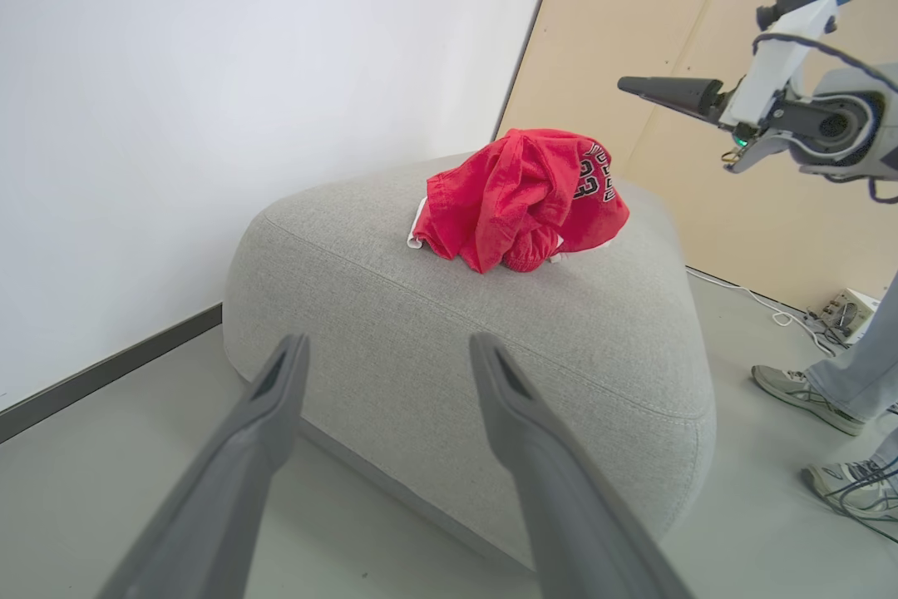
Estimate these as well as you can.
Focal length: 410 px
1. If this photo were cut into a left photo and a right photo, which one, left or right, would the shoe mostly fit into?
right
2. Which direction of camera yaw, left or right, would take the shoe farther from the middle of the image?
left
